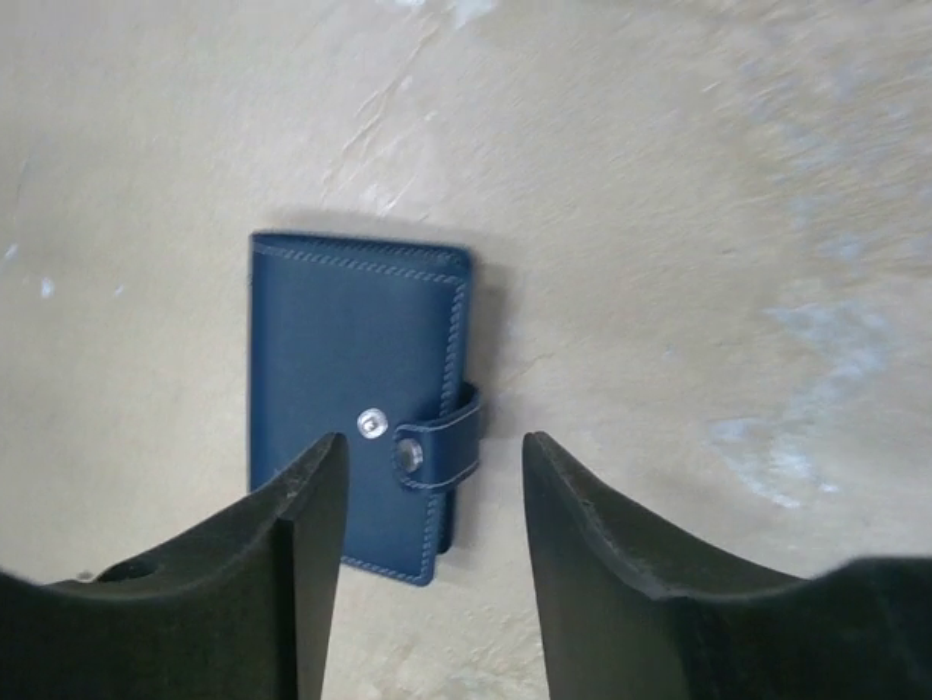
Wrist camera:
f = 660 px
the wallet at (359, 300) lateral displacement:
left: 0.023 meters
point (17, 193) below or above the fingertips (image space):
above
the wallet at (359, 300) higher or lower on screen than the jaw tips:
higher
